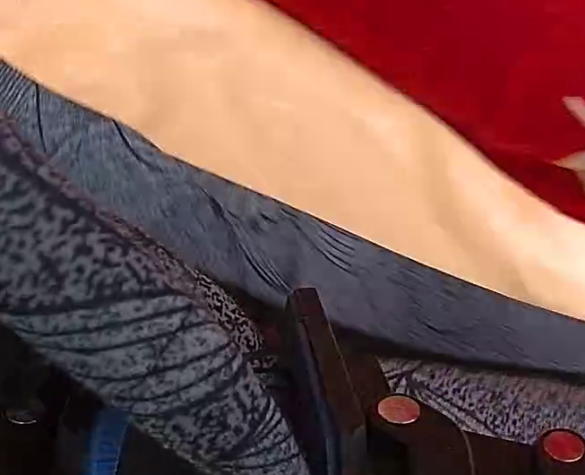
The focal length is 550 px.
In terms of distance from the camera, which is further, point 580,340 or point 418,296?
point 580,340

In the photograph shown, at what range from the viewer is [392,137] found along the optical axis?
29.4 centimetres

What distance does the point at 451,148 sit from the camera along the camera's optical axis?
0.308m

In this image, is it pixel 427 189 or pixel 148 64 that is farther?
pixel 427 189

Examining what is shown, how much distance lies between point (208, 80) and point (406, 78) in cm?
10.5

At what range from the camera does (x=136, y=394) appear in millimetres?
85

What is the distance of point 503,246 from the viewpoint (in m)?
0.325

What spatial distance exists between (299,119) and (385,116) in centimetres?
5.4

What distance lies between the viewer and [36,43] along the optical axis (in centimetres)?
20.4

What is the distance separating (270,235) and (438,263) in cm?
11.7

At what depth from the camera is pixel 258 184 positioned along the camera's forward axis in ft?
0.812

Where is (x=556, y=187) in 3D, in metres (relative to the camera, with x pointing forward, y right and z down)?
(0.319, 0.166, -0.026)

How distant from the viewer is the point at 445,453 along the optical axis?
0.075m

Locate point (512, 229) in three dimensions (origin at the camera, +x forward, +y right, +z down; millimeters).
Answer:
(329, 138, -1)

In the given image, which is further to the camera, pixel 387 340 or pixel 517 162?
pixel 517 162

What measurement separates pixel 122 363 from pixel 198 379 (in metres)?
0.013

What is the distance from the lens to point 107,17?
0.223 meters

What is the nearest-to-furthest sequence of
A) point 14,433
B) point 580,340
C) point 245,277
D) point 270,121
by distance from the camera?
point 14,433 → point 245,277 → point 270,121 → point 580,340

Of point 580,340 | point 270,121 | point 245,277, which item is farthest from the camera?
point 580,340

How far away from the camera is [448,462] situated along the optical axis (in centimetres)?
7.3

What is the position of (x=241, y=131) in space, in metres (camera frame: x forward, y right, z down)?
(0.249, -0.023, -0.048)

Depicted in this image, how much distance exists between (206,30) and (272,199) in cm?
9.0

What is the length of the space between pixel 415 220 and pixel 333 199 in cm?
5.4
